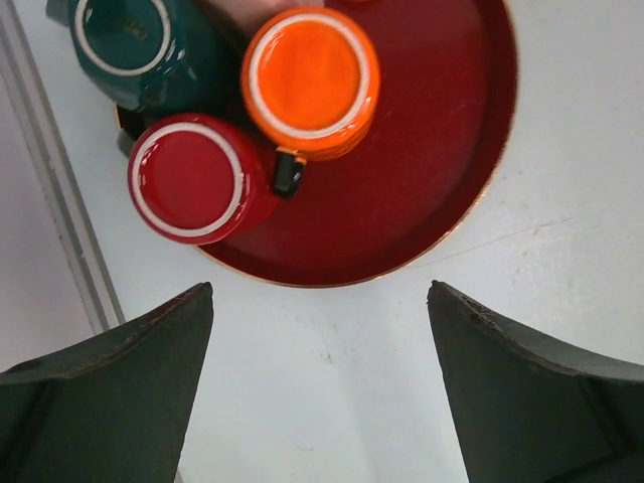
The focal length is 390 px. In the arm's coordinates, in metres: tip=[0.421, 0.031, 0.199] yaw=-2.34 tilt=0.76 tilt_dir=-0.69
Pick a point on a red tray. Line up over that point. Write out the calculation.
Red tray: pixel (367, 210)
Spot straight below the gripper: (339, 234)
Gap right in the image ≈ 0.022 m
Gap up in the image ≈ 0.019 m
Image right, in the arm's axes = (cos(yaw), sin(yaw)) = (cos(-2.34), sin(-2.34)) = (-0.696, -0.718)
Image up, in the arm's axes = (-sin(yaw), cos(yaw)) = (0.718, -0.696)
Move = gap right · image right + gap up · image up = 0.022 · (-0.696, -0.718) + 0.019 · (0.718, -0.696) = (-0.002, -0.029) m
Goal = tip + move = (0.421, 0.031) + (-0.002, -0.029) = (0.419, 0.002) m
Distance to move = √((-0.002)² + (-0.029)²) = 0.029 m
Lined up before the move (within 0.02 m)? 0.029 ≥ 0.02, so no
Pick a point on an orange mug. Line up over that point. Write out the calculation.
Orange mug: pixel (309, 70)
Spot straight below the gripper: (339, 234)
Gap right in the image ≈ -0.014 m
Gap up in the image ≈ 0.103 m
Image right, in the arm's axes = (cos(yaw), sin(yaw)) = (cos(-2.34), sin(-2.34)) = (-0.696, -0.718)
Image up, in the arm's axes = (-sin(yaw), cos(yaw)) = (0.718, -0.696)
Move = gap right · image right + gap up · image up = -0.014 · (-0.696, -0.718) + 0.103 · (0.718, -0.696) = (0.084, -0.062) m
Goal = tip + move = (0.421, 0.031) + (0.084, -0.062) = (0.505, -0.031) m
Distance to move = √(0.084² + (-0.062)²) = 0.104 m
Lined up before the move (within 0.02 m)? 0.104 ≥ 0.02, so no
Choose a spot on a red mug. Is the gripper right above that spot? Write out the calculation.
Red mug: pixel (197, 171)
Spot straight below the gripper: (339, 234)
Gap right in the image ≈ -0.082 m
Gap up in the image ≈ 0.047 m
Image right, in the arm's axes = (cos(yaw), sin(yaw)) = (cos(-2.34), sin(-2.34)) = (-0.696, -0.718)
Image up, in the arm's axes = (-sin(yaw), cos(yaw)) = (0.718, -0.696)
Move = gap right · image right + gap up · image up = -0.082 · (-0.696, -0.718) + 0.047 · (0.718, -0.696) = (0.091, 0.026) m
Goal = tip + move = (0.421, 0.031) + (0.091, 0.026) = (0.512, 0.057) m
Distance to move = √(0.091² + 0.026²) = 0.095 m
Lined up (within 0.02 m)? 0.095 ≥ 0.02, so no
